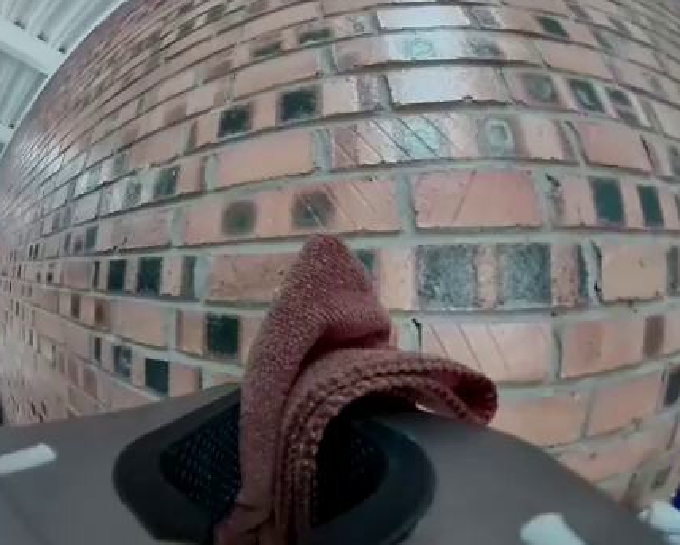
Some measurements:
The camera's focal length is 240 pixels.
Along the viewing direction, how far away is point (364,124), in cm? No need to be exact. 21 centimeters
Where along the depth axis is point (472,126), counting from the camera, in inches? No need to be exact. 8 inches
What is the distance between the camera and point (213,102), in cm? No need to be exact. 24 centimeters
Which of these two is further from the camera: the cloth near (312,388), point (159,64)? point (159,64)
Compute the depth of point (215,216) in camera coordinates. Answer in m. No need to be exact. 0.22 meters
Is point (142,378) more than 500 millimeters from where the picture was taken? nope
